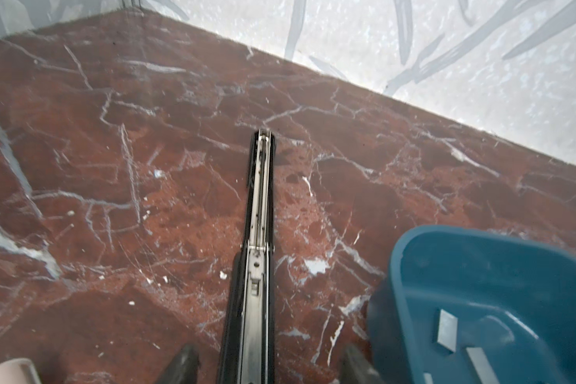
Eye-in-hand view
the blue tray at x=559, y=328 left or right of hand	Right
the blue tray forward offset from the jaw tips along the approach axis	7 centimetres
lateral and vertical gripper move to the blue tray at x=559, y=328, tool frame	Right by 22 centimetres; down by 7 centimetres
